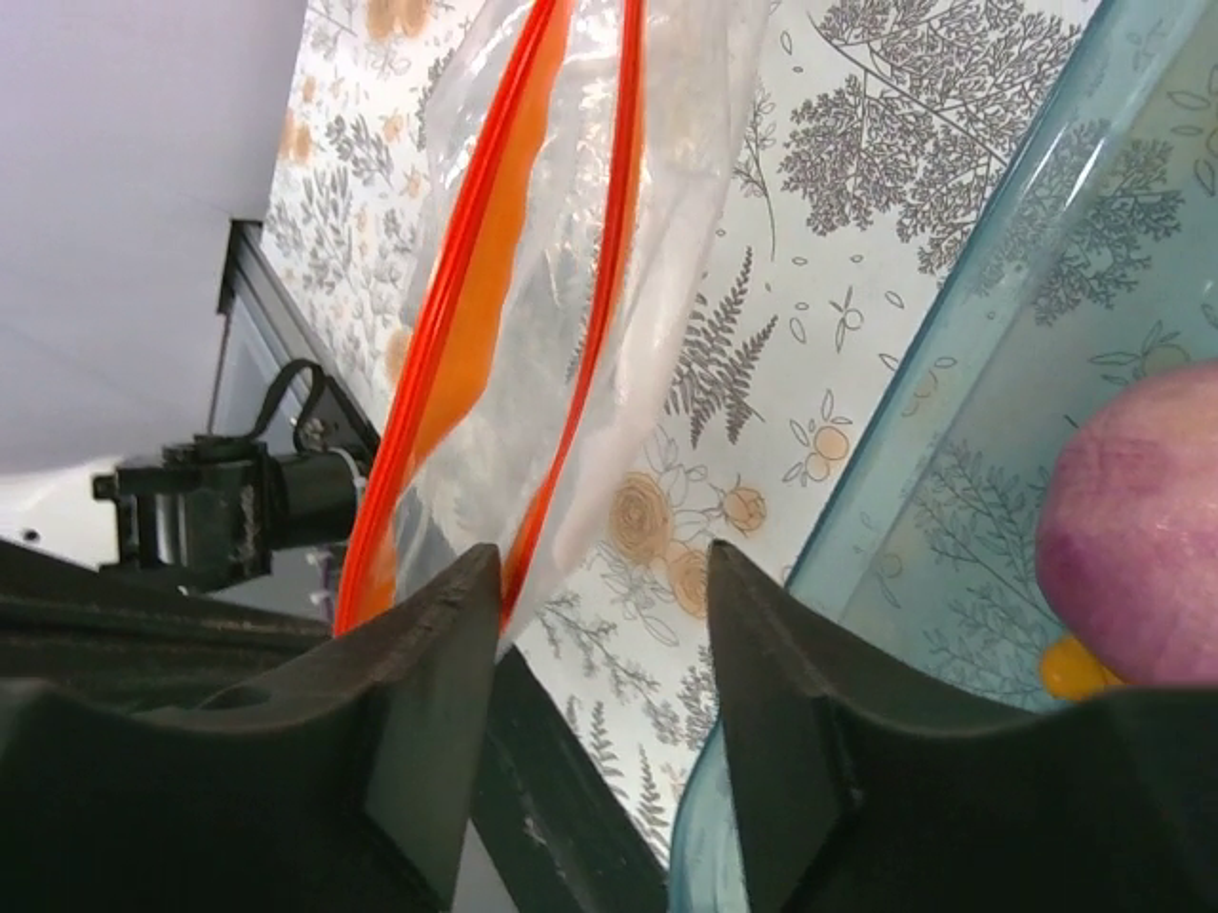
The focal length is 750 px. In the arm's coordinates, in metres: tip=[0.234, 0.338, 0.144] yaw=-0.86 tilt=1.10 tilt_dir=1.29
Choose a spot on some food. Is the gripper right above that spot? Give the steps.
Food: pixel (1152, 535)
Going straight down, the gripper lands at: (900, 517)
Offset right in the picture ≈ 0.080 m
Offset up in the picture ≈ 0.007 m, after correcting for the viewing angle (in raw pixels, the point is below the landing spot)
Picture right, in the arm's axes = (cos(yaw), sin(yaw)) = (cos(-0.86), sin(-0.86)) = (0.652, -0.758)
Picture up, in the arm's axes = (-sin(yaw), cos(yaw)) = (0.758, 0.652)
Move = offset right × picture right + offset up × picture up = 0.080 × (0.652, -0.758) + 0.007 × (0.758, 0.652) = (0.057, -0.056) m
New position = tip + move = (0.234, 0.338) + (0.057, -0.056) = (0.291, 0.282) m
Length of the move = √(0.057² + (-0.056)²) = 0.080 m
Lined up (within 0.02 m)? 0.080 ≥ 0.02, so no
